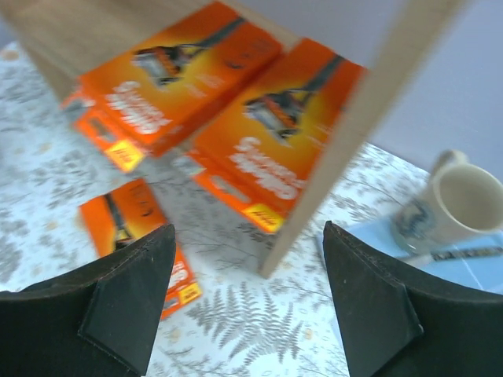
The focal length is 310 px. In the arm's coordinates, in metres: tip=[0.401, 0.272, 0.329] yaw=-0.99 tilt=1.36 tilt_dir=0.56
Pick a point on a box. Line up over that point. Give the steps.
Box: at (151, 96)
Where the gripper would land: (236, 311)
Gap right in the image ≈ -0.083 m
Gap up in the image ≈ 0.148 m
Image right, in the arm's axes = (cos(yaw), sin(yaw)) = (cos(-0.99), sin(-0.99)) = (0.549, -0.836)
Image up, in the arm's axes = (-sin(yaw), cos(yaw)) = (0.836, 0.549)
Move = gap right × image right + gap up × image up = -0.083 × (0.549, -0.836) + 0.148 × (0.836, 0.549) = (0.078, 0.151) m
Goal = tip + move = (0.401, 0.272) + (0.078, 0.151) = (0.479, 0.423) m
Distance to move = √(0.078² + 0.151²) = 0.170 m
Lined up to begin with (within 0.02 m)? 0.170 ≥ 0.02, so no
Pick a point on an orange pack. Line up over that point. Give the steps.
Orange pack: at (254, 157)
Where the gripper would land: (236, 311)
Gap right in the image ≈ 0.007 m
Gap up in the image ≈ 0.090 m
Image right, in the arm's axes = (cos(yaw), sin(yaw)) = (cos(-0.99), sin(-0.99)) = (0.549, -0.836)
Image up, in the arm's axes = (-sin(yaw), cos(yaw)) = (0.836, 0.549)
Move = gap right × image right + gap up × image up = 0.007 × (0.549, -0.836) + 0.090 × (0.836, 0.549) = (0.079, 0.044) m
Goal = tip + move = (0.401, 0.272) + (0.079, 0.044) = (0.480, 0.316) m
Distance to move = √(0.079² + 0.044²) = 0.090 m
Lined up to begin with (within 0.02 m)? 0.090 ≥ 0.02, so no
